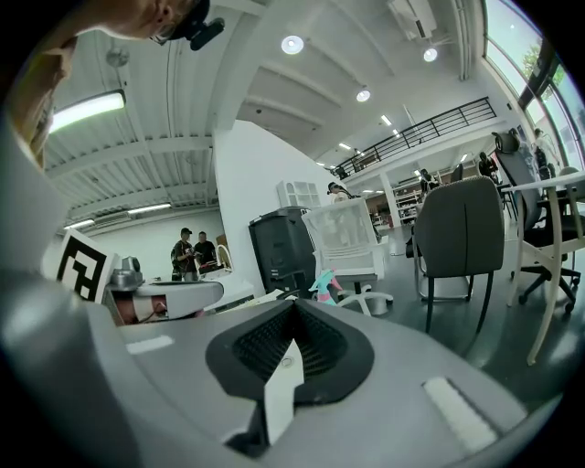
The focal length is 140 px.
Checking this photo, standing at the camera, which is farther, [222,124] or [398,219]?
[398,219]

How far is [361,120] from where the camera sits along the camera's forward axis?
4.361m

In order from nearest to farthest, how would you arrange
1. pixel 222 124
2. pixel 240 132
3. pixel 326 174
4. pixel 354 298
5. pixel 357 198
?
pixel 357 198 → pixel 354 298 → pixel 222 124 → pixel 240 132 → pixel 326 174

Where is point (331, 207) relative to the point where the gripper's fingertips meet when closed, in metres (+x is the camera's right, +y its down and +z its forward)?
(0.232, -0.196, 0.701)

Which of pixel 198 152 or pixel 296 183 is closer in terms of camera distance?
pixel 198 152

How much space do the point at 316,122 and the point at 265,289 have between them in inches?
259.36

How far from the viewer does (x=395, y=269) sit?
1.542 metres

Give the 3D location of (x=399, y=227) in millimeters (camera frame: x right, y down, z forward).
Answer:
(3962, -171, 4436)

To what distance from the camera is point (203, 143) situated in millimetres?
1692

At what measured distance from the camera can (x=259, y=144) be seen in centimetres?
274.4

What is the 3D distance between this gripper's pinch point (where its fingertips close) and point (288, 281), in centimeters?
123.4

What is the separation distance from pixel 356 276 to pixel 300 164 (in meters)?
3.348

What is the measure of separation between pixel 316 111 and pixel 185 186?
5.629 m

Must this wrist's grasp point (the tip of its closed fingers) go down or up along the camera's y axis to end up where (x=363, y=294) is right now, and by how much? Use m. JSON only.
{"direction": "down", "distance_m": 0.461}

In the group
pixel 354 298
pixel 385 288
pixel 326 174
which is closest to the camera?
pixel 354 298

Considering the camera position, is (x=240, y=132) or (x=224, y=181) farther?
(x=240, y=132)

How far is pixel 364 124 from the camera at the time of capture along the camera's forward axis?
14.438 ft

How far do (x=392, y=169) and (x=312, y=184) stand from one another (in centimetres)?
327.1

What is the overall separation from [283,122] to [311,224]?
6113 millimetres

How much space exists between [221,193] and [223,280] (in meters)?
0.924

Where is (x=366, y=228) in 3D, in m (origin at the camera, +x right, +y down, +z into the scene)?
(0.438, -0.022, 0.774)

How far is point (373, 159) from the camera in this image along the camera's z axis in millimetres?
4695

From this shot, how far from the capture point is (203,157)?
85.19 inches

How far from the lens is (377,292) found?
1.168m

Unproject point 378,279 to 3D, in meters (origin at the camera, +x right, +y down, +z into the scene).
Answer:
(0.507, 0.284, 0.727)

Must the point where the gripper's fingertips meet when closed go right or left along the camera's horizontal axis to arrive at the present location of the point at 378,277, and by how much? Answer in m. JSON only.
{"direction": "right", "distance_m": 0.511}

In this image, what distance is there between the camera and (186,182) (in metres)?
2.739
